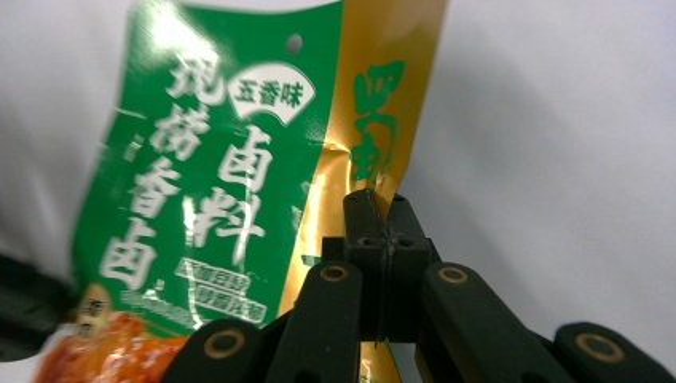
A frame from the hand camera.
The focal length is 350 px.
Measure how far point (648, 21) and point (415, 327) are from each other. [cm] Tell me briefly.
Answer:
The distance is about 14 cm.
Measure how far point (566, 187) and point (474, 86) are from each other. [cm] Tell me briefly.
Answer:
The distance is about 5 cm.
Measure how far point (590, 88) and point (51, 240) are from each other. [cm] Tell me briefly.
Answer:
The distance is about 23 cm.
So how far away from us is point (539, 364) in this picture in cm? Tell me briefly.
Answer:
I'd say 5 cm.
